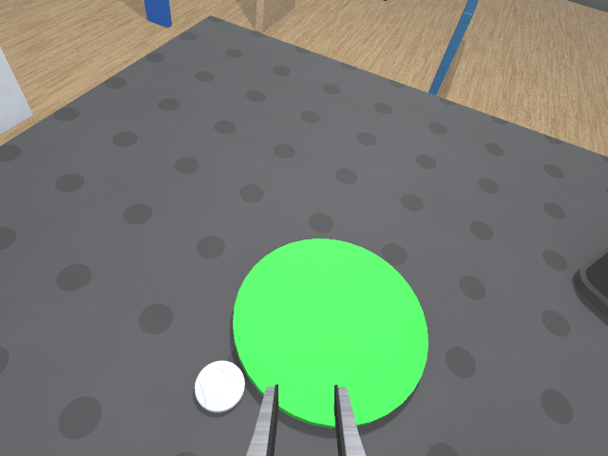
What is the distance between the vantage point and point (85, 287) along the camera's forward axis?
0.165 metres

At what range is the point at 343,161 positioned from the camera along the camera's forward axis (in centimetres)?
24.0

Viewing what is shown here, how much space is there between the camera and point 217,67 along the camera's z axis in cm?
28.6

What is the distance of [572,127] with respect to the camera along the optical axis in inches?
83.93

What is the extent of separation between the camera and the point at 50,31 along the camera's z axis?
1.988 meters

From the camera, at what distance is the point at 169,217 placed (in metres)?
0.194

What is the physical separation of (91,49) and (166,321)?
2.259 metres

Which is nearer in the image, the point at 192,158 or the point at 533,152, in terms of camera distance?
the point at 192,158

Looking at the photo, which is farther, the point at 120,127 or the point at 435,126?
the point at 435,126

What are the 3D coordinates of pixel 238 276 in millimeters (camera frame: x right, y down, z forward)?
(-31, 23, 179)

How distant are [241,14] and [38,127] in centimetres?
256.3

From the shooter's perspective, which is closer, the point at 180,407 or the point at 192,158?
the point at 180,407

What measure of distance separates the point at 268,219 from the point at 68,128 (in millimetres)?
133

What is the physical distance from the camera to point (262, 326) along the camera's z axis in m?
0.161

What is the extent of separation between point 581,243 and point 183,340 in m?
0.227

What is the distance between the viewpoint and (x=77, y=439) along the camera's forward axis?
13.1 cm

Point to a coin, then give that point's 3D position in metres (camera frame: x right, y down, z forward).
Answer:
[219, 387], at (-0.032, 0.061, 0.146)

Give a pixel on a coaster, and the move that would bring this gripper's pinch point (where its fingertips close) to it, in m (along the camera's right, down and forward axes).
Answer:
[330, 331], offset (0.011, -0.004, 0.054)

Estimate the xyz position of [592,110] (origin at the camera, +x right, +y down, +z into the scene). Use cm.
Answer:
(173.2, -70.5, 228.8)
